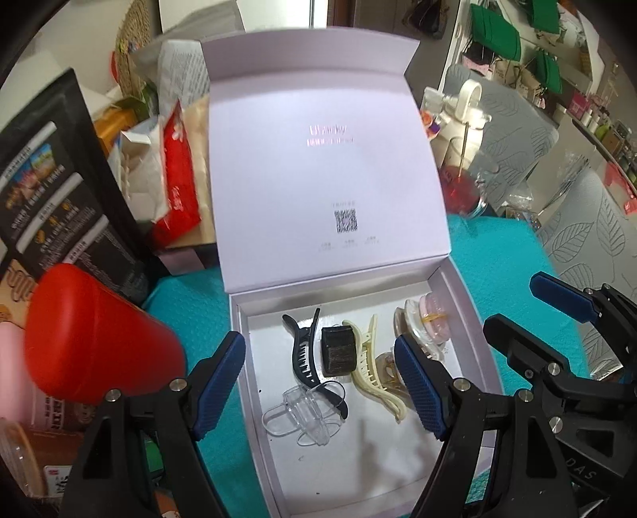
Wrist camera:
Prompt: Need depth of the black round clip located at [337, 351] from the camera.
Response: About 196 mm

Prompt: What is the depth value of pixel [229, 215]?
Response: About 191 mm

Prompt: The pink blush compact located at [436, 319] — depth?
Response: About 215 mm

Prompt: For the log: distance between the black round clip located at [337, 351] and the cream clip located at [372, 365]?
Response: About 36 mm

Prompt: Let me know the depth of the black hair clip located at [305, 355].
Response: About 208 mm

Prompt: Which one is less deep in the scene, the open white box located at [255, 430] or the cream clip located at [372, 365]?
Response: The open white box

